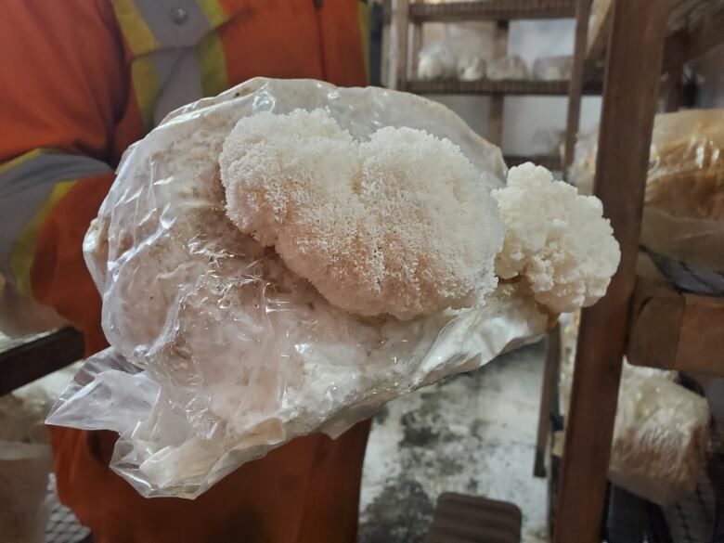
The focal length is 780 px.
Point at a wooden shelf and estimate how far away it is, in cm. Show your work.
Pixel: (497, 88)
Edges: (406, 86), (601, 88)
Apparent span = sqrt((601 - 406)^2 + (88 - 86)^2) = 195 px
True span: about 65.0 cm
Distance from the camera = focal length * true span / apparent span = 780 * 65.0 / 195 = 260.0 cm
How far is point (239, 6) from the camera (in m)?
1.16
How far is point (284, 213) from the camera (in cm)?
91.8
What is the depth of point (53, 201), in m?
1.11
